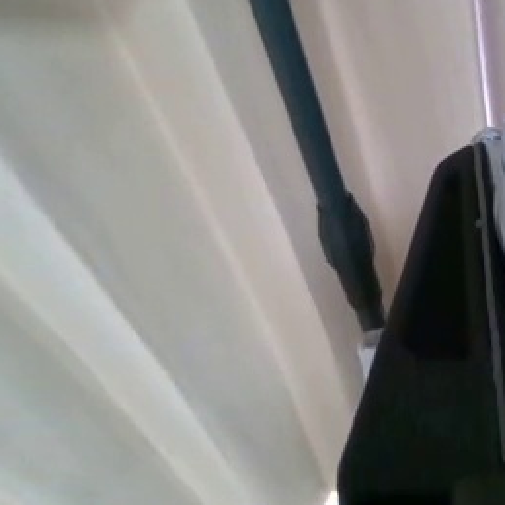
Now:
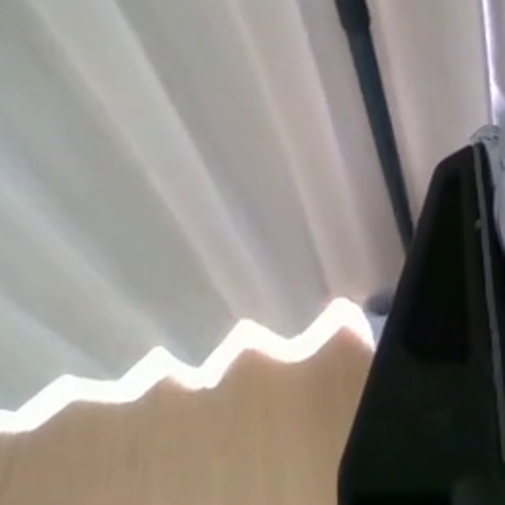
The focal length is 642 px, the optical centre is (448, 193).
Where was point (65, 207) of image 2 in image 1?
[18, 448]
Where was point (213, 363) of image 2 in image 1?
out of view
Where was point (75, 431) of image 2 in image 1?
out of view
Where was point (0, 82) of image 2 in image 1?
out of view
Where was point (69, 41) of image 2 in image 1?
[20, 284]
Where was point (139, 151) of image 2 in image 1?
[106, 379]
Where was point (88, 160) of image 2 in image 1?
[46, 396]
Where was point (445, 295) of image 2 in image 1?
on the gripper
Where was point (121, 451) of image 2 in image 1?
out of view
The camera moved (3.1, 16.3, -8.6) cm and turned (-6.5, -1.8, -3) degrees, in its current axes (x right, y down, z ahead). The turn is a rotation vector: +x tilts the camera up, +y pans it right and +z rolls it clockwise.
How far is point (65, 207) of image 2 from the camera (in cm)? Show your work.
Match in image 1: (18, 448)
Lens distortion: too large to triangulate
Estimated depth ≈ 84.9 cm
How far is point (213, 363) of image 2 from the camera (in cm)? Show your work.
Match in image 1: out of view, so can't triangulate
Estimated depth ≈ 120.4 cm
